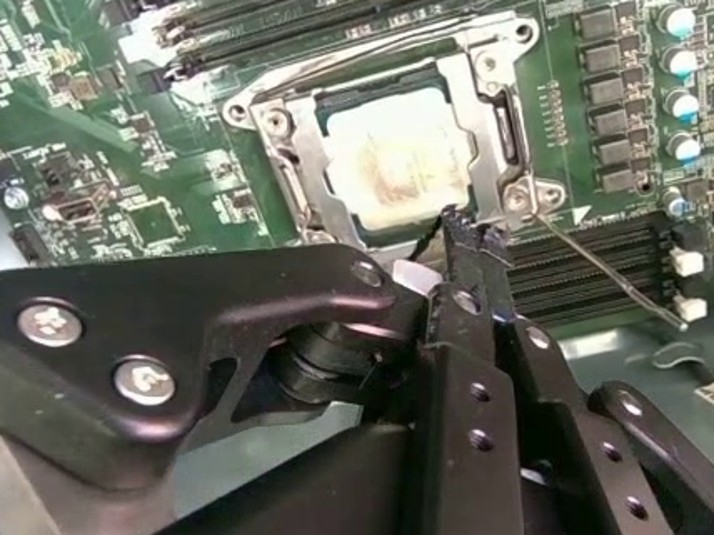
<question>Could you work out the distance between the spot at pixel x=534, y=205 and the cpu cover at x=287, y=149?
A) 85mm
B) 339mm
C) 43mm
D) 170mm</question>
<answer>A) 85mm</answer>
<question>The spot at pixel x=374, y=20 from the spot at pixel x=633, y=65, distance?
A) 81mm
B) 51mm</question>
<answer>A) 81mm</answer>
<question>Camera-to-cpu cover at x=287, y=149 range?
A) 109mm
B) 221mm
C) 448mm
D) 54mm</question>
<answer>B) 221mm</answer>
